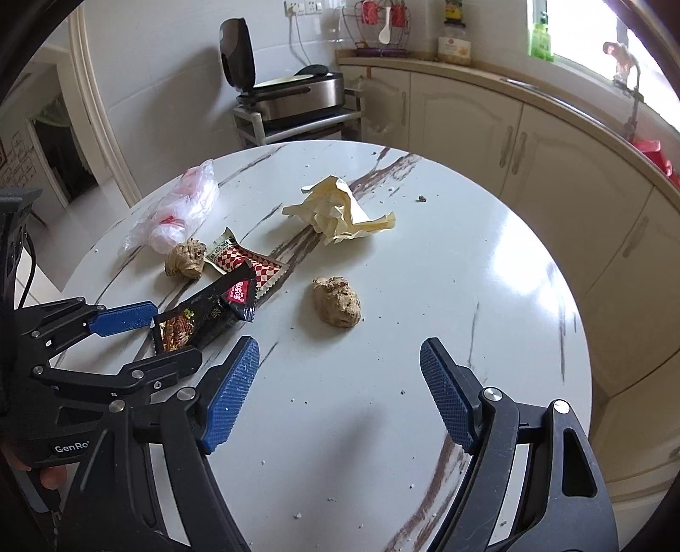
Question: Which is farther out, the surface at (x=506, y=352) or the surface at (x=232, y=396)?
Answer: the surface at (x=506, y=352)

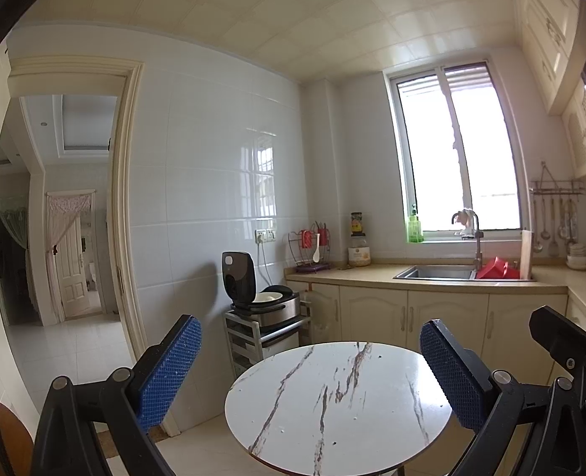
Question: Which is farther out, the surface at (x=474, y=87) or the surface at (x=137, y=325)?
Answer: the surface at (x=474, y=87)

